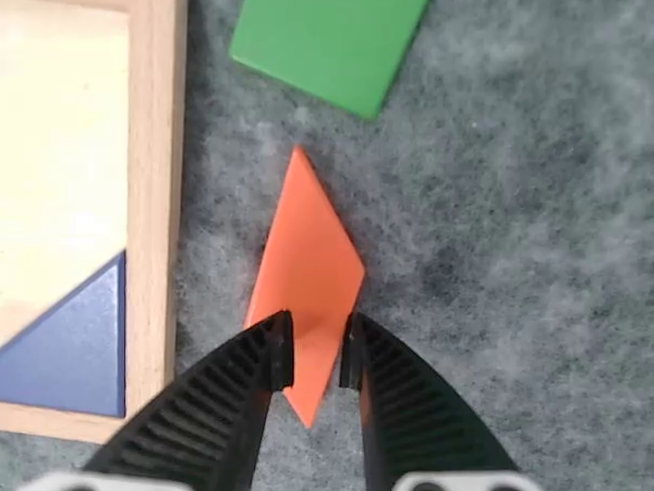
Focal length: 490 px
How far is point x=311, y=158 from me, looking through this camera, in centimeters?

12.4 centimeters

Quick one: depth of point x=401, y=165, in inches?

4.9 inches

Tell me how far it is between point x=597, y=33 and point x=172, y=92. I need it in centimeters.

9.8 centimeters

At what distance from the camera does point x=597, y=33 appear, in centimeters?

11.5 centimeters

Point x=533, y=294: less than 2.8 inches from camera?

no

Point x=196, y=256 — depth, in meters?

0.133 meters

